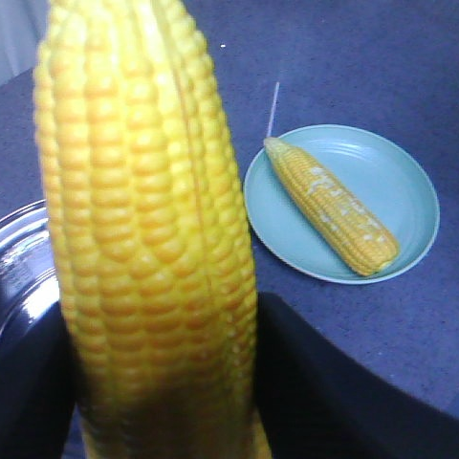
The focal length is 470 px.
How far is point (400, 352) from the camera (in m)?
0.416
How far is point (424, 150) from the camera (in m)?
0.527
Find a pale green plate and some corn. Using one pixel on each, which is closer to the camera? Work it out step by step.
Pale green plate: at (378, 171), depth ≈ 50.4 cm
Corn: at (360, 239), depth ≈ 43.0 cm
Depths: 43.0 < 50.4
Closer: corn
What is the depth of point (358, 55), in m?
0.610
